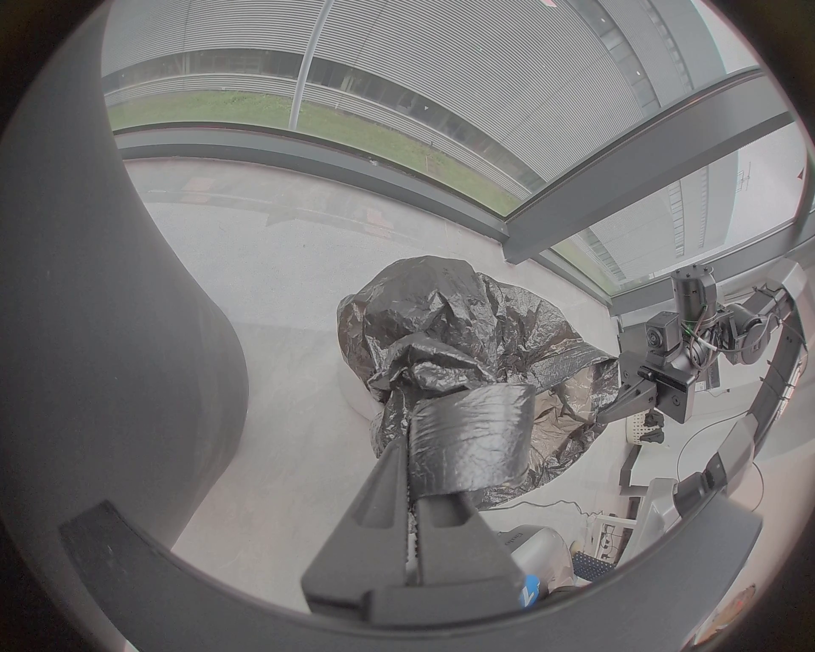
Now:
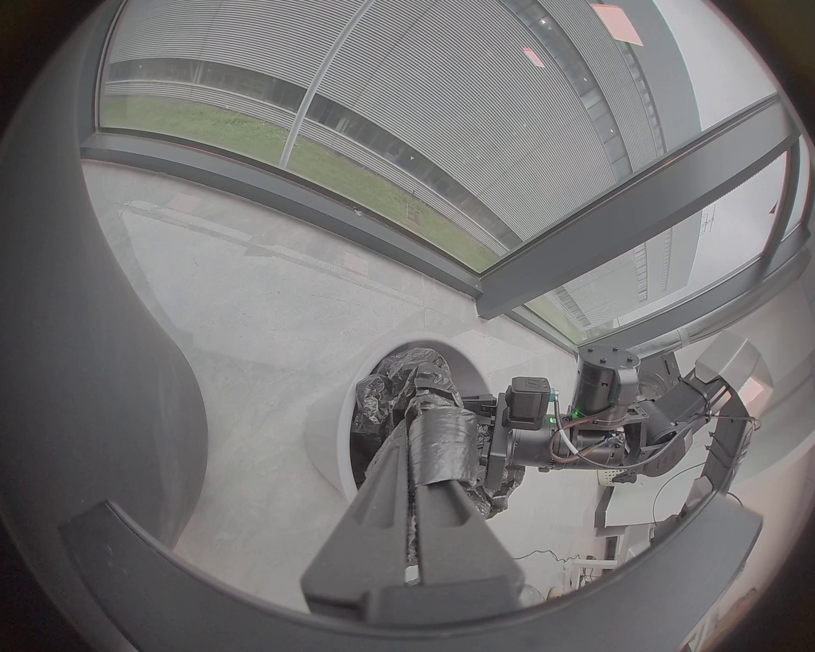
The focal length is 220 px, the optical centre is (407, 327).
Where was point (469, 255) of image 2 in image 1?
[492, 200]
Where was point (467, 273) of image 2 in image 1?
[492, 216]
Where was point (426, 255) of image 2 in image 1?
[448, 200]
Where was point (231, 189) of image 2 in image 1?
[246, 158]
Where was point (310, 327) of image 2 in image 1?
[337, 275]
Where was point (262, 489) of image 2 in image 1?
[300, 428]
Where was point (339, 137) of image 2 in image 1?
[345, 96]
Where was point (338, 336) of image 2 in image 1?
[365, 283]
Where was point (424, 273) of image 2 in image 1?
[446, 219]
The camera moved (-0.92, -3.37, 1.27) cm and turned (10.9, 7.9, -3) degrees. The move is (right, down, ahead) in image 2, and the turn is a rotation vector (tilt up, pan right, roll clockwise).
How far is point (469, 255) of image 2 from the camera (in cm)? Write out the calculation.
Match in image 1: (492, 200)
Lens distortion: too large to triangulate
Estimated depth ≈ 71.1 cm
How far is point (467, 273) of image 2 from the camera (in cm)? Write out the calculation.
Match in image 1: (492, 216)
Lens distortion: too large to triangulate
Estimated depth ≈ 75.9 cm
